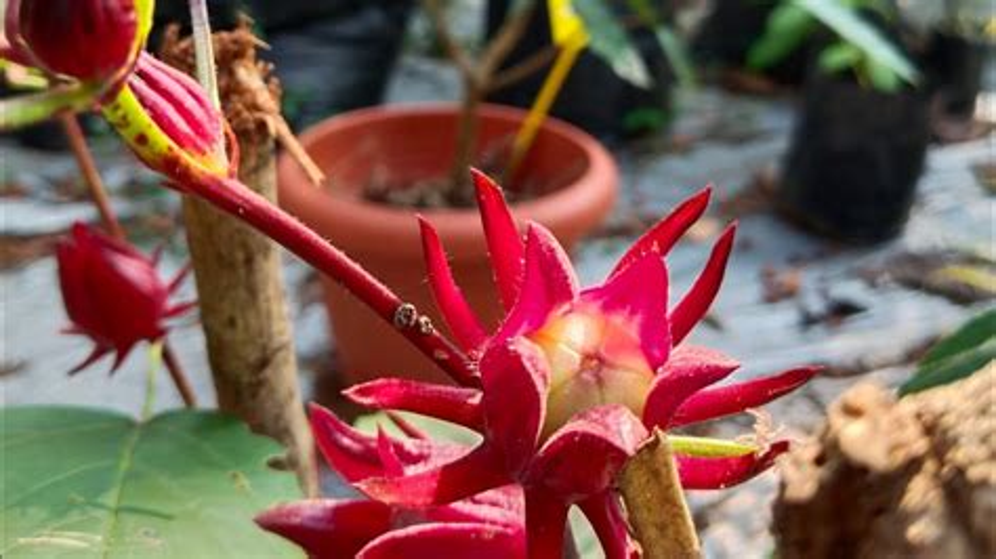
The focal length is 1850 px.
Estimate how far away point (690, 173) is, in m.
1.97
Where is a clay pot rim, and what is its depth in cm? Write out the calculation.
Location: (446, 221)
Edge pixels: (282, 188), (614, 183)
Span in pixels = √((614 − 282)² + (188 − 183)²) = 332 px
Actual span ≈ 23.2 cm
Distance from the camera = focal length × actual span ÷ span in pixels = 1850 × 23.2 ÷ 332 = 129.3 cm
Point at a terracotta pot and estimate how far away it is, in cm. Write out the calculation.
Location: (398, 230)
Edge pixels: (326, 280), (599, 146)
Span in pixels = √((599 − 326)² + (280 − 146)²) = 304 px
Actual span ≈ 22.3 cm
Distance from the camera = focal length × actual span ÷ span in pixels = 1850 × 22.3 ÷ 304 = 135.7 cm
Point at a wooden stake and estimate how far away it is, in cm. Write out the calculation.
Location: (249, 267)
Edge pixels: (219, 36), (312, 494)
Span in pixels = √((312 − 219)² + (494 − 36)²) = 467 px
Actual span ≈ 18.1 cm
Distance from the camera = focal length × actual span ÷ span in pixels = 1850 × 18.1 ÷ 467 = 71.7 cm
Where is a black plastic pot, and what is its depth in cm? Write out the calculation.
Location: (854, 160)
Edge pixels: (828, 236), (877, 91)
Span in pixels = √((877 − 828)² + (236 − 91)²) = 153 px
Actual span ≈ 15.0 cm
Distance from the camera = focal length × actual span ÷ span in pixels = 1850 × 15.0 ÷ 153 = 181.4 cm
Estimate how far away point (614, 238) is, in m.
1.74
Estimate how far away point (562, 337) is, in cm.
55.7
